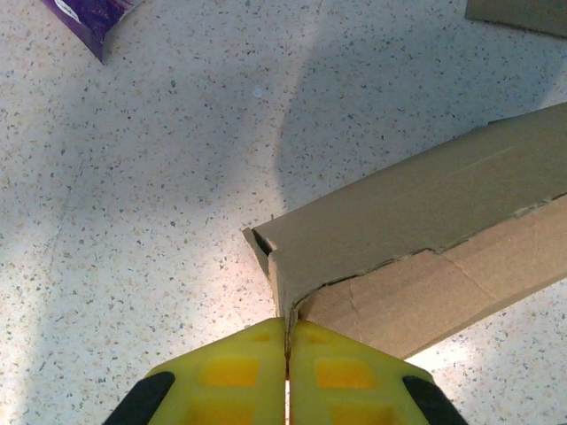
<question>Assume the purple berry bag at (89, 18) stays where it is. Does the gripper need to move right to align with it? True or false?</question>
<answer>false</answer>
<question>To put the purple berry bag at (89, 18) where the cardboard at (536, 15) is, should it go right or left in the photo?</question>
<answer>right</answer>
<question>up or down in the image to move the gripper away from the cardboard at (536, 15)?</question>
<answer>down</answer>
